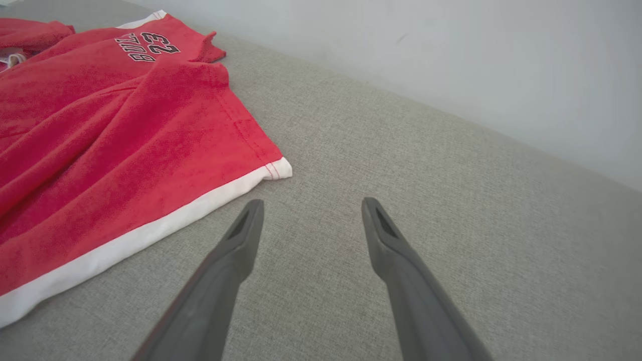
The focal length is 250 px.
Now find how far the spot at pixel (221, 138) is from the garment at (100, 150). No need to be exact.
Approx. 88 millimetres.
Tell me which of the spot at pixel (65, 302) and the garment at (100, 150) sits nearer to the lens.
The spot at pixel (65, 302).
Who is nearer to the camera, the spot at pixel (296, 341) or the spot at pixel (437, 26)?
The spot at pixel (296, 341).
What's the camera depth reading for the spot at pixel (66, 77)? No need to be exact.
Approx. 200 millimetres.
Tell me the distance from the camera to the spot at pixel (391, 53). No need to be exact.
Approx. 388 millimetres.
Could you check which is nearer to the camera, the spot at pixel (138, 245) or the spot at pixel (221, 138)?
The spot at pixel (138, 245).
What is the true 3D distance from the spot at pixel (296, 341) to the spot at pixel (138, 245)? No need to be exact.
Approx. 123 millimetres.
Say how far the spot at pixel (66, 77) is from the spot at pixel (437, 26). No need to be exact.
Approx. 428 millimetres.
